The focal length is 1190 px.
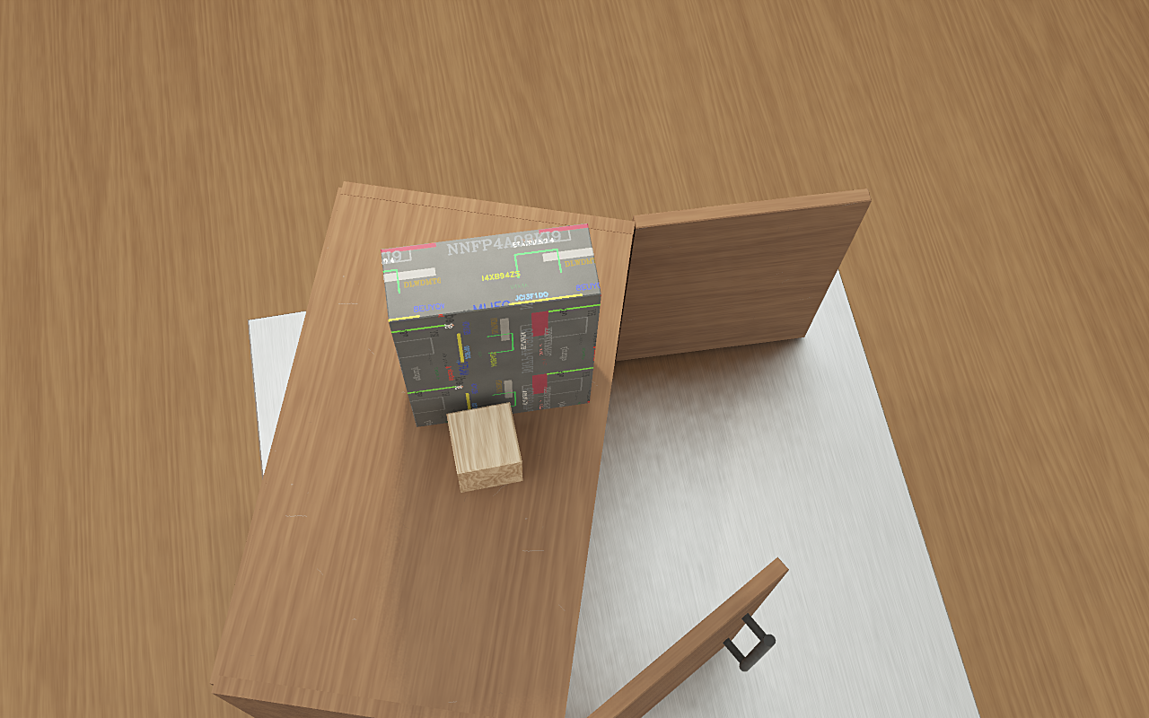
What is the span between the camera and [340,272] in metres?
1.071

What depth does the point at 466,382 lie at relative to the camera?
94.2 cm

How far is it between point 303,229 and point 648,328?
1.204 meters

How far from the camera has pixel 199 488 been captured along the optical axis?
210.8cm

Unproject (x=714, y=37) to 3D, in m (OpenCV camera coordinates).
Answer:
(0.299, -0.688, 2.540)

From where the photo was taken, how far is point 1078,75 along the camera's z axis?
2.526 metres

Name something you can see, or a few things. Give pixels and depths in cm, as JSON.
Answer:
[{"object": "cube", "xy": [485, 447], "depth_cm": 95.3}]

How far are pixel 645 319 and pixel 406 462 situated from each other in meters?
0.382

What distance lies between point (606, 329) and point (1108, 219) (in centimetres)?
170.9

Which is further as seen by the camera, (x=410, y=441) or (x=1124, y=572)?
(x=1124, y=572)

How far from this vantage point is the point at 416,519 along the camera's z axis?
0.981 meters

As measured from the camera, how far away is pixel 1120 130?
2.473 m

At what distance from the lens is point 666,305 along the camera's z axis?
1.262 meters

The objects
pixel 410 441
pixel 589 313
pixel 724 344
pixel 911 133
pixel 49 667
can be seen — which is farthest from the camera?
pixel 911 133

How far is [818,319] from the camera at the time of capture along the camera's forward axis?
55.62 inches

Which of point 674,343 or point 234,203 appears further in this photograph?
point 234,203

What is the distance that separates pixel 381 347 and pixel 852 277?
1466 millimetres

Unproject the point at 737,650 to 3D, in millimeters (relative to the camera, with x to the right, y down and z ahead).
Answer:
(158, 283, 1155)
